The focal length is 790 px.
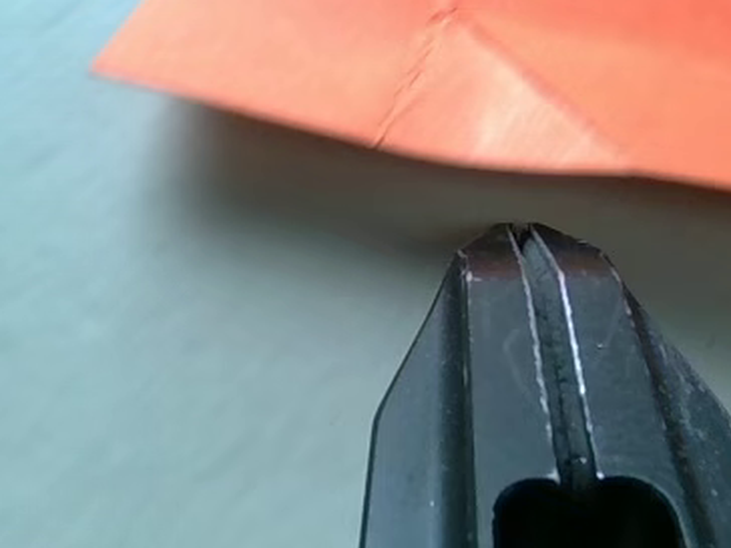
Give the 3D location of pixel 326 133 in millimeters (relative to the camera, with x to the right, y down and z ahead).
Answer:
(-5, -17, 94)

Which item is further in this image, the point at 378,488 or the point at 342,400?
the point at 342,400

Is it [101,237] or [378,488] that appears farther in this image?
[101,237]

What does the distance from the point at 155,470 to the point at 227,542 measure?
0.037ft

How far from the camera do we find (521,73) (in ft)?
0.327

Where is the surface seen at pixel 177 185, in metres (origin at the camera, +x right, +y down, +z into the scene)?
(-0.024, -0.012, 0.106)

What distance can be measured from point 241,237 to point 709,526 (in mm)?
65

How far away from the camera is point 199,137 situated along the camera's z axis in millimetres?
108

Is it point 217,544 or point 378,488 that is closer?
point 378,488

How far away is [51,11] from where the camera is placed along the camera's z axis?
0.119 meters

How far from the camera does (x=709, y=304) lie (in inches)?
3.77

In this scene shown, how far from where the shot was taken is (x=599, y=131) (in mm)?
95

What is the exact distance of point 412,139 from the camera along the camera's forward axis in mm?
94

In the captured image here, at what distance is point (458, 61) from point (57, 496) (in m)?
0.068

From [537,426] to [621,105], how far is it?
53mm

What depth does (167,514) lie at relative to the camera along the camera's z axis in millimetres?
88

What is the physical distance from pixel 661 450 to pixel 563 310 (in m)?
0.015

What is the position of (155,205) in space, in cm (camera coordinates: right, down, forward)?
(-2.7, -0.9, 10.5)

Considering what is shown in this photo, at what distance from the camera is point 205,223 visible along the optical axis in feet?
0.339

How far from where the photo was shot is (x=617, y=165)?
0.305ft

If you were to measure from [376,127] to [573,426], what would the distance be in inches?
1.83
